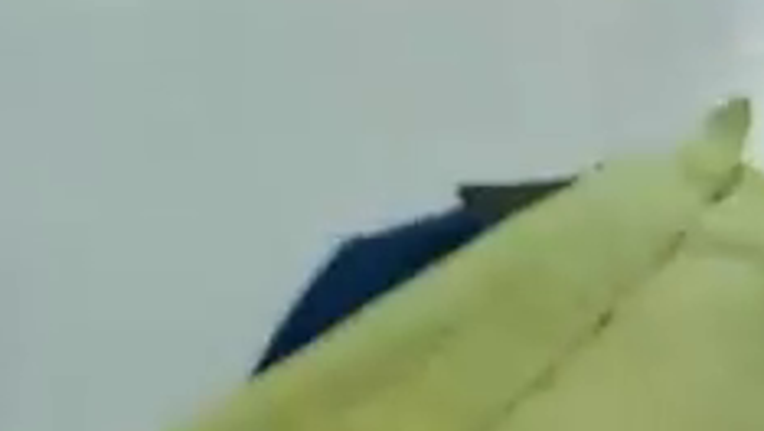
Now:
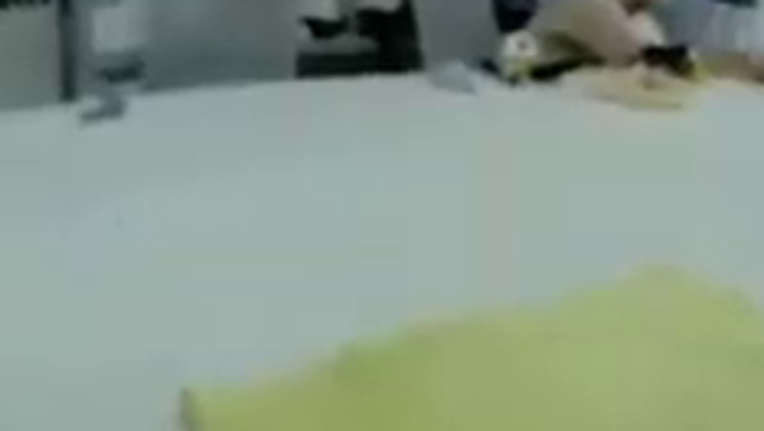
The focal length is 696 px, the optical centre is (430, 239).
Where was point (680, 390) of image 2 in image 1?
[688, 256]
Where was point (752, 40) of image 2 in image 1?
out of view
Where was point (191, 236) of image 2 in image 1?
out of view
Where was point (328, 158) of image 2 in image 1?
out of view
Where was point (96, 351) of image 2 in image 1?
out of view
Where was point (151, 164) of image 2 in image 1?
out of view
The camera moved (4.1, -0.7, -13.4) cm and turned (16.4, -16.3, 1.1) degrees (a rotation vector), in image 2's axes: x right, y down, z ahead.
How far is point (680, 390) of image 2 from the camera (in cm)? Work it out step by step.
Match in image 1: (688, 256)
Lens distortion: too large to triangulate
Depth ≈ 35.3 cm
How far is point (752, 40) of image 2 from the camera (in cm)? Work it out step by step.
Match in image 1: out of view, so can't triangulate
Depth ≈ 425.5 cm
